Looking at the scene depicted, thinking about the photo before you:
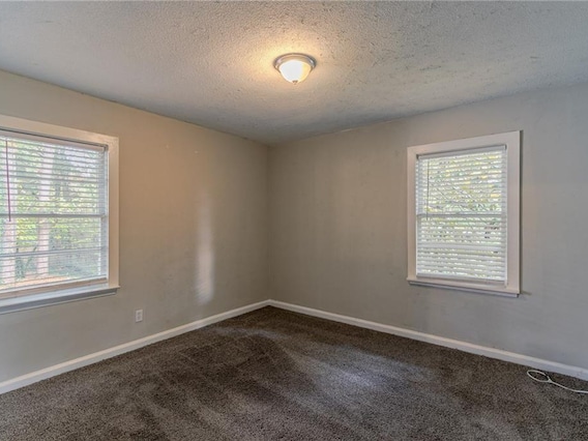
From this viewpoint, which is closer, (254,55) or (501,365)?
(254,55)

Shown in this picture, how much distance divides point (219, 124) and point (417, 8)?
2.63 meters

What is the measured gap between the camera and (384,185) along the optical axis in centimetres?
362

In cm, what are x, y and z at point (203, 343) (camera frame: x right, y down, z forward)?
(-95, 129, 339)

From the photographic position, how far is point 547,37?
1892 millimetres

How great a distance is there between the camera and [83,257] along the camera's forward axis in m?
2.96

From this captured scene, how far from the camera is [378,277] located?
12.1ft

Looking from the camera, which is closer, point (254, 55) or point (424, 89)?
point (254, 55)

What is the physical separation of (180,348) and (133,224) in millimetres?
1340

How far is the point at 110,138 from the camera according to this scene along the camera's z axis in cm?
308

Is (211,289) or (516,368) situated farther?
(211,289)

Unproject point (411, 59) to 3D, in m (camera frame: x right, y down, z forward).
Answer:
(0.83, -1.14, 2.21)

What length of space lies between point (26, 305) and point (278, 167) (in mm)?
3189

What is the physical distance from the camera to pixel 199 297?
12.7 feet

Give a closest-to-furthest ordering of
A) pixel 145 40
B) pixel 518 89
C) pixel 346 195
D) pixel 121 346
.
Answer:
pixel 145 40, pixel 518 89, pixel 121 346, pixel 346 195

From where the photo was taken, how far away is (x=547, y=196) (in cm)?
262

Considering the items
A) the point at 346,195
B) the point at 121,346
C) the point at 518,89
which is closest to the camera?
the point at 518,89

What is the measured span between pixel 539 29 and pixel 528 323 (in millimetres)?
2319

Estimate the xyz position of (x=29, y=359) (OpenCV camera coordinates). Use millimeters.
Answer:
(-2095, 1106, 2629)

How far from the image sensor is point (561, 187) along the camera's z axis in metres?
2.56

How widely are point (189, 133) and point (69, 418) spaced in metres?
2.83

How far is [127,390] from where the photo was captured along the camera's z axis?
8.18ft

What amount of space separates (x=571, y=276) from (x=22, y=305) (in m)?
4.41
